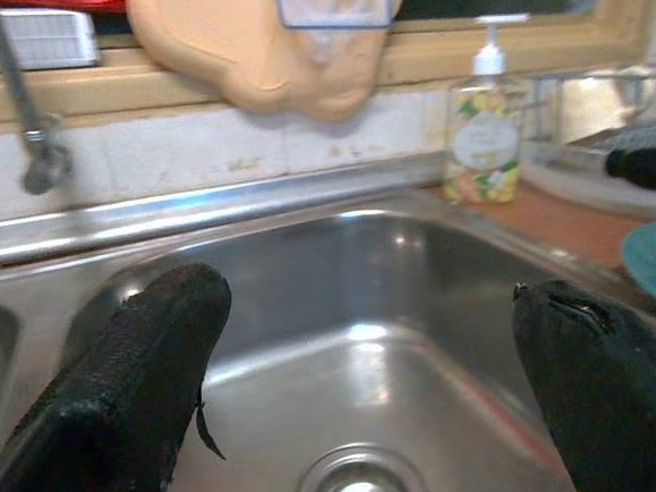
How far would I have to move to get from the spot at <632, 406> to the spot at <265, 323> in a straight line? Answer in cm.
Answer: They're about 42.7 cm apart.
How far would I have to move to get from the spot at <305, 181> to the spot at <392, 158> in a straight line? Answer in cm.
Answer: They're about 12.4 cm apart.
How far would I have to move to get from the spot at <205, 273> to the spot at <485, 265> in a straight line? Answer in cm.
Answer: They're about 35.4 cm apart.
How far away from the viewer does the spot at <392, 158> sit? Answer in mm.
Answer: About 575 mm.
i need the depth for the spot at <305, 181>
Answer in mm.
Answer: Roughly 523 mm.
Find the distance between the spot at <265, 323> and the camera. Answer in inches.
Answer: Close to 18.6 in.
